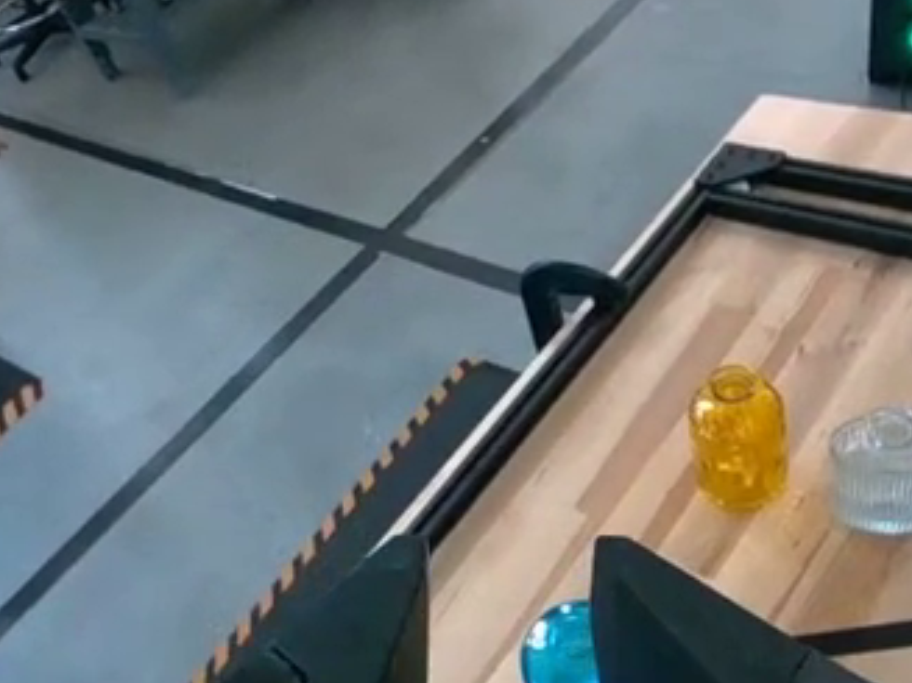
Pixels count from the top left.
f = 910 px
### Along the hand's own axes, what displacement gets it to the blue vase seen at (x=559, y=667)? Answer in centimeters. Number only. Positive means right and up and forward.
[+5, -24, +32]

